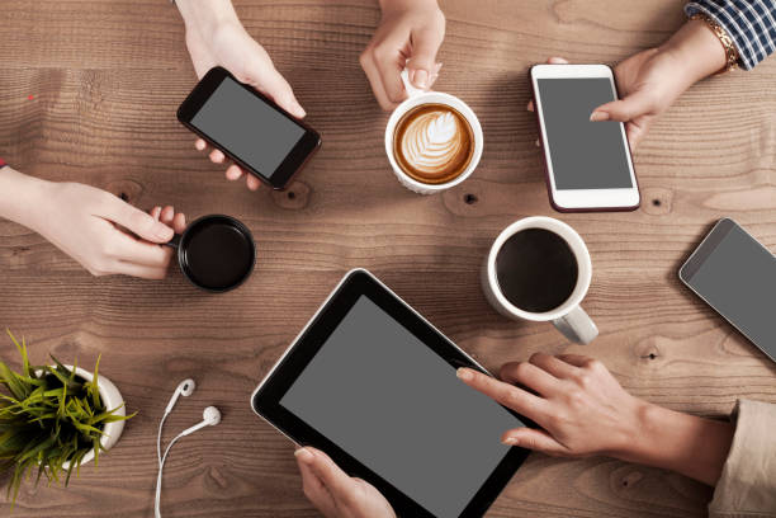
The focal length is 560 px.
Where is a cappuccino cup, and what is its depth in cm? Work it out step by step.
Pixel: (433, 140)
Endpoints: (405, 70), (440, 191)
Apparent size = √((440 - 405)² + (191 - 70)²) = 126 px
True size ≈ 11.0 cm
Depth = focal length × true size / apparent size = 560 × 11.0 / 126 = 48.9 cm
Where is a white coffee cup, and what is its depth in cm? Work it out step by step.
Pixel: (567, 309)
Endpoints: (504, 230), (592, 339)
Apparent size = √((592 - 504)² + (339 - 230)²) = 140 px
True size ≈ 11.7 cm
Depth = focal length × true size / apparent size = 560 × 11.7 / 140 = 46.8 cm
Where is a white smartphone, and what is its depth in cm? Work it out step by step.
Pixel: (582, 140)
Endpoints: (559, 65), (604, 210)
Apparent size = √((604 - 559)² + (210 - 65)²) = 152 px
True size ≈ 14.0 cm
Depth = focal length × true size / apparent size = 560 × 14.0 / 152 = 51.6 cm
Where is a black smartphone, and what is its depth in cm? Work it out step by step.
Pixel: (249, 127)
Endpoints: (192, 90), (303, 164)
Apparent size = √((303 - 192)² + (164 - 90)²) = 133 px
True size ≈ 12.1 cm
Depth = focal length × true size / apparent size = 560 × 12.1 / 133 = 50.9 cm
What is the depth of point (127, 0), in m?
0.546
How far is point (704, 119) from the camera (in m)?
0.549
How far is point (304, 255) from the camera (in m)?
0.528
